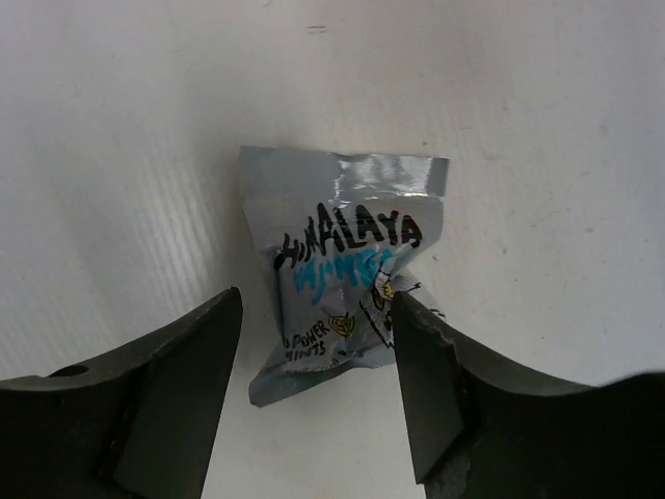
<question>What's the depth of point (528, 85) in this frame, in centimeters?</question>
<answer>Roughly 15.6 centimeters.</answer>
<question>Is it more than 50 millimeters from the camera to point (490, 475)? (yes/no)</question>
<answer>Yes.</answer>
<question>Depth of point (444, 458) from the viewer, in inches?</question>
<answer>Roughly 3.4 inches.</answer>
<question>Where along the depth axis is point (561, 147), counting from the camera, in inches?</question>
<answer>Roughly 6.4 inches.</answer>
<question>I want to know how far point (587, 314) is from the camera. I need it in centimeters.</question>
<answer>Roughly 18.0 centimeters.</answer>
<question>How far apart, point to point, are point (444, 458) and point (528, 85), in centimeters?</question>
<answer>Roughly 14.0 centimeters.</answer>
